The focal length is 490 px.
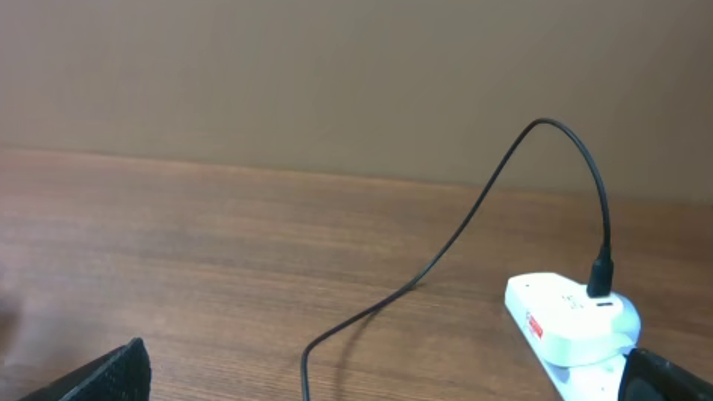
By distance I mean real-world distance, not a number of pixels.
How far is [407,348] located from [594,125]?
36.3 cm

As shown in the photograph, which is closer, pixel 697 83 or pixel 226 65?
pixel 697 83

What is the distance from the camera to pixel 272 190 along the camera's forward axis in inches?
23.81

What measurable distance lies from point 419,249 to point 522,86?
0.23 m

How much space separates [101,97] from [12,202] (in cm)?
18.0

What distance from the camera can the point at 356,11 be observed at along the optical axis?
552 mm

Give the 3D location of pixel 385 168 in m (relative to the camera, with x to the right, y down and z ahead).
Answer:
(0.038, -0.042, 0.633)

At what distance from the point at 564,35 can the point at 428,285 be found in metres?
0.31

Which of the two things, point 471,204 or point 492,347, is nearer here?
point 492,347

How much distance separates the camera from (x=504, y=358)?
1.145 ft

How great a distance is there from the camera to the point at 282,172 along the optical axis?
2.140ft

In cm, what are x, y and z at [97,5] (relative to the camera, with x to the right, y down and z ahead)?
(-32.1, -24.3, 61.9)

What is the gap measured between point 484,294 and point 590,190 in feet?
0.87

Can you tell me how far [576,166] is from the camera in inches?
22.75

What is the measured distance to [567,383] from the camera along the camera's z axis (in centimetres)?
30.6

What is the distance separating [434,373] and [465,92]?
34.4 centimetres

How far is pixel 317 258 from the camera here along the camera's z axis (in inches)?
18.47

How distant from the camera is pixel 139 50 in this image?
63.4 centimetres

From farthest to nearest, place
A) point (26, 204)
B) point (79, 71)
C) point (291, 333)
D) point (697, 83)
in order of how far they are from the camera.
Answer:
1. point (79, 71)
2. point (26, 204)
3. point (697, 83)
4. point (291, 333)

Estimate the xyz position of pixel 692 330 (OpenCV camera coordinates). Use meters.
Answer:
(0.265, 0.103, 0.368)

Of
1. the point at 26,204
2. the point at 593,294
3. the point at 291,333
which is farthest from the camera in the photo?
the point at 26,204

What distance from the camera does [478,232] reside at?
50.9cm

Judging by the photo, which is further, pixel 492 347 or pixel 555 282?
pixel 555 282
